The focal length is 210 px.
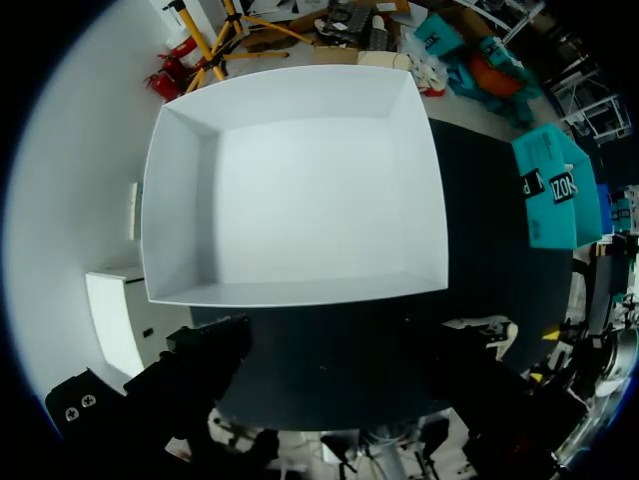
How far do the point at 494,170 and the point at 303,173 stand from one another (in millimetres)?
430

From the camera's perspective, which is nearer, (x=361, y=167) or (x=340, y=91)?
(x=340, y=91)

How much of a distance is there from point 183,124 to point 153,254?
9.10 inches

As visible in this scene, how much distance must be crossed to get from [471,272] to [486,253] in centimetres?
5.8

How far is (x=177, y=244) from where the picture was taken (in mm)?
283

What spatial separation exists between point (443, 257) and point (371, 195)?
17.3 cm

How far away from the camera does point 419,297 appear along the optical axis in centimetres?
34.7

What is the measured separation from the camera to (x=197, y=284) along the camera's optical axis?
1.080 feet

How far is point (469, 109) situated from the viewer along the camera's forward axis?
1.056m

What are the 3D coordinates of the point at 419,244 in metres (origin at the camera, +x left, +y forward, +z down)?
(-0.130, 0.272, -0.002)

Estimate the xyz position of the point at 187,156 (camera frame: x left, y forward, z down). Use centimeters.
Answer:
(25.0, 29.6, -16.1)

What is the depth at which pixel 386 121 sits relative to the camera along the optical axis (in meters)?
0.335

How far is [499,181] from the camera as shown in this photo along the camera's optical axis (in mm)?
347

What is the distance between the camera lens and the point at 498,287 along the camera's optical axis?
0.350 metres

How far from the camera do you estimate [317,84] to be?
23.9 centimetres

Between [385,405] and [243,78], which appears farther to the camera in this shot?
[385,405]

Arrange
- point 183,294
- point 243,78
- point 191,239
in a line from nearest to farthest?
point 243,78 → point 183,294 → point 191,239

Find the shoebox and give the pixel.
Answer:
(301, 290)
